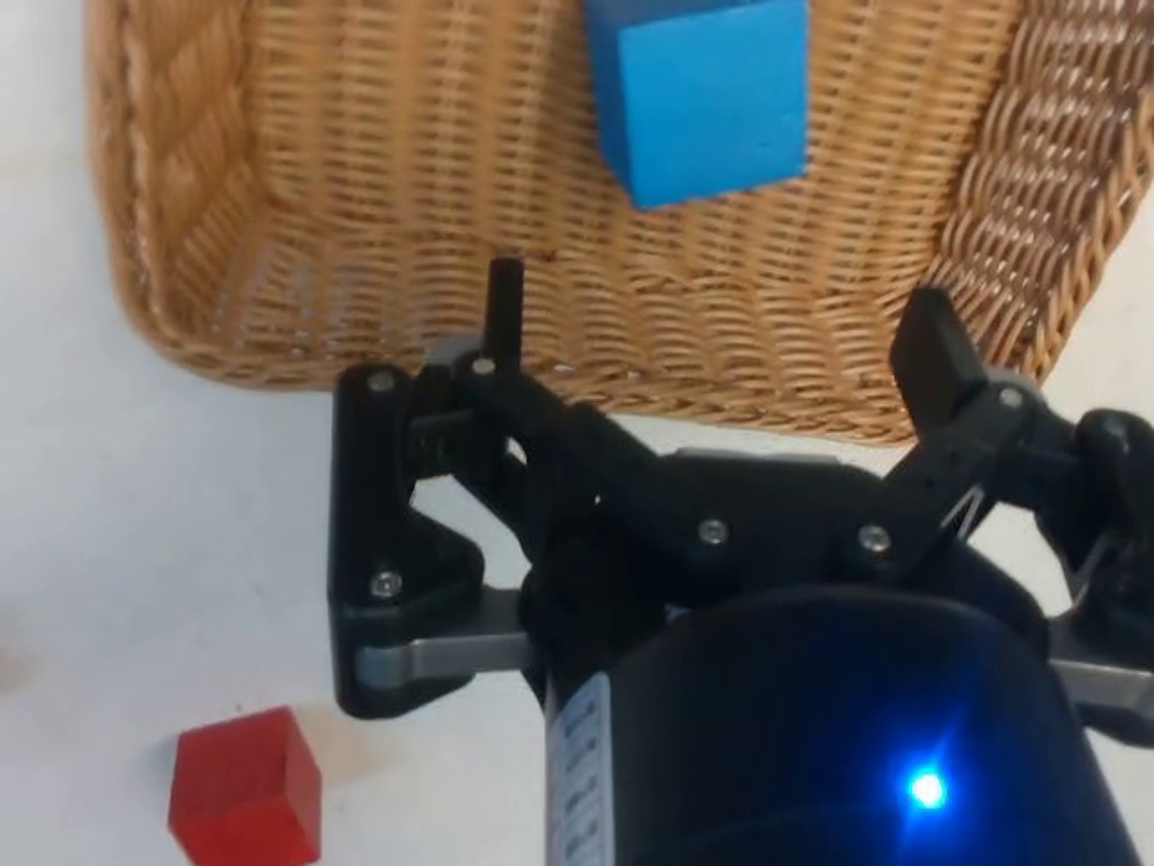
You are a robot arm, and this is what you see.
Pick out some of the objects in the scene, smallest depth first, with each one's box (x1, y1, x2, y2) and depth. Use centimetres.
- blue cube: [586, 0, 808, 207], 29.2 cm
- brown wicker basket: [88, 0, 1154, 442], 33.9 cm
- red cube: [169, 707, 321, 866], 45.1 cm

